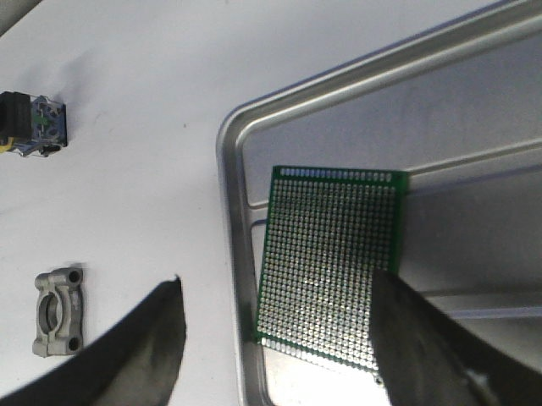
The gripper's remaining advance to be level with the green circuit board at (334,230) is 6cm.
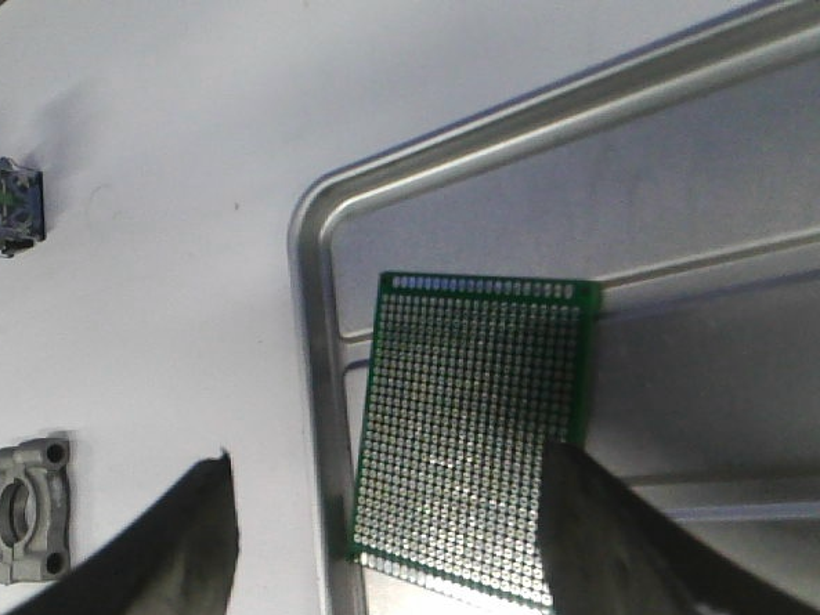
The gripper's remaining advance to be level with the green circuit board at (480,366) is 6cm.
